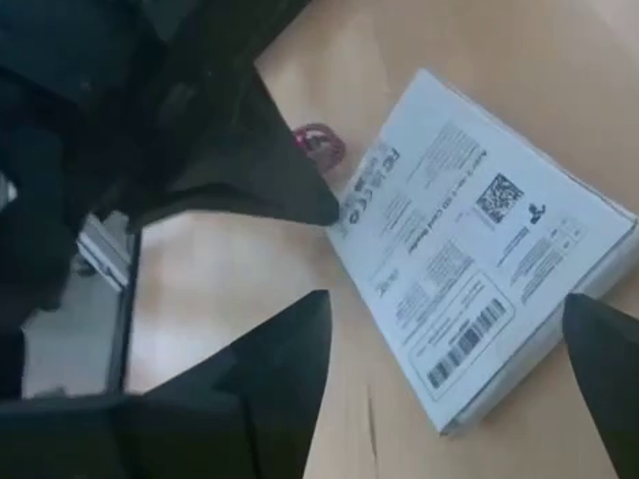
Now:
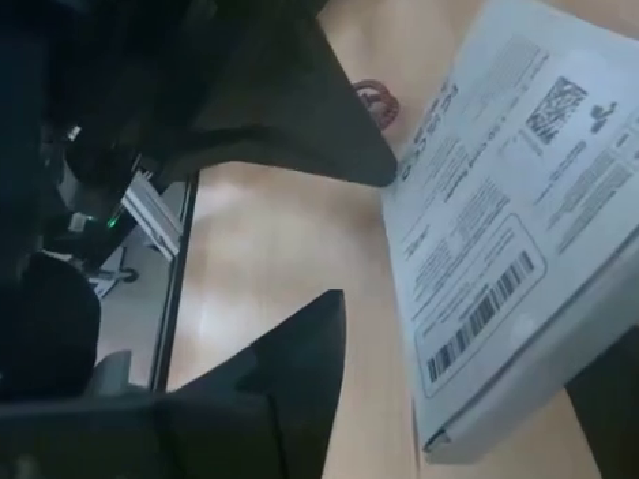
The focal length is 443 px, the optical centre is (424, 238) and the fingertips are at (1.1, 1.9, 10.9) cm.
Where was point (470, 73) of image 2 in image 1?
[410, 144]
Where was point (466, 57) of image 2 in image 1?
[402, 128]
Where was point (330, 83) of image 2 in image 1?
[287, 145]
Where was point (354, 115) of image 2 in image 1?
[306, 170]
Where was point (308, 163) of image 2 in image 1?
[261, 207]
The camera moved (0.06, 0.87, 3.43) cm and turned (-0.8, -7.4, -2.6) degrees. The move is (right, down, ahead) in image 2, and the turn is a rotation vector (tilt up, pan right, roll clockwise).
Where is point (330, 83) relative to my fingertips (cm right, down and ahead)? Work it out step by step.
Match in image 1: (287, 145)
Lens distortion: small
Without the rotation = (287, 145) rotated by (0.8, 7.4, 2.6) degrees = (352, 137)
Shift in y = 137 − 83 = 54 px
Pixels from centre = 137 − 238 = -101 px
Depth = (focal length × move down − pixels from centre × move ahead) / shift = (443 × 0.87 − (-101) × 3.43) / 54 = (385.41 − (-346.43)) / 54 = 731.84 / 54 = 13.6 cm
Right of the camera = (x − centre x) × depth / focal length = (330 − 424) × 13.6 / 443 = -2.9 cm
Down from the camera = (y − centre y) × depth / focal length = (83 − 238) × 13.6 / 443 = -4.8 cm
Offset = (right, down, depth) − fingertips = (-2.9, -4.8, 13.6) − (1.1, 1.9, 10.9) = (-4.0, -6.7, 2.7) cm
Between the fingers? no
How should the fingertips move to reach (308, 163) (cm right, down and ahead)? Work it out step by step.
Match in image 1: (261, 207)
Lens distortion: small
Without the rotation = (261, 207) rotated by (0.8, 7.4, 2.6) degrees = (325, 196)
Shift in y = 196 − 163 = 33 px
Pixels from centre = 196 − 238 = -42 px
Depth = (focal length × move down − pixels from centre × move ahead) / shift = (443 × 0.87 − (-42) × 3.43) / 33 = (385.41 − (-144.06)) / 33 = 529.47 / 33 = 16.0 cm
Right of the camera = (x − centre x) × depth / focal length = (308 − 424) × 16.0 / 443 = -4.2 cm
Down from the camera = (y − centre y) × depth / focal length = (163 − 238) × 16.0 / 443 = -2.7 cm
Offset = (right, down, depth) − fingertips = (-4.2, -2.7, 16.0) − (1.1, 1.9, 10.9) = (-5.3, -4.6, 5.1) cm
Between the fingers? no
